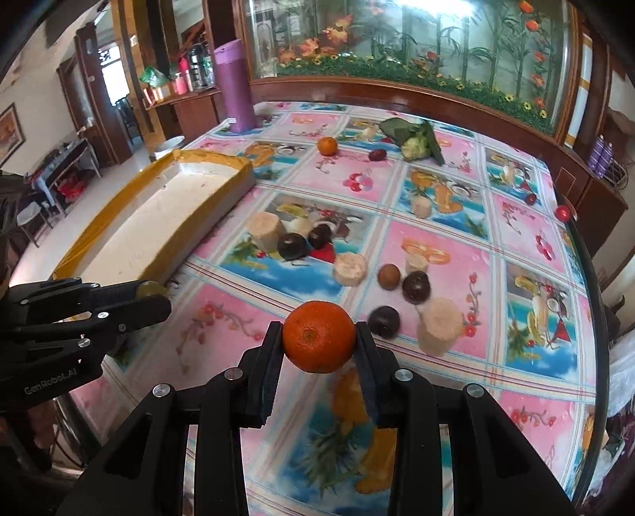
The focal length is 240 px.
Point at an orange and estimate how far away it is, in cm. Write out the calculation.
Pixel: (318, 332)
Edges: (282, 334), (355, 338)
Size in pixels = √((355 − 282)² + (338 − 334)²) = 73 px
Real size ≈ 3.3 cm
Depth = focal length × real size ÷ size in pixels = 240 × 3.3 ÷ 73 = 10.8 cm
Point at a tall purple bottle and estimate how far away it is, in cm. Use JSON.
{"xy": [232, 77], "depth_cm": 37.0}
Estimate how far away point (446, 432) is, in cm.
12.2
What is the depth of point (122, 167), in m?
2.405
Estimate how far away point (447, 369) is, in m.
0.158
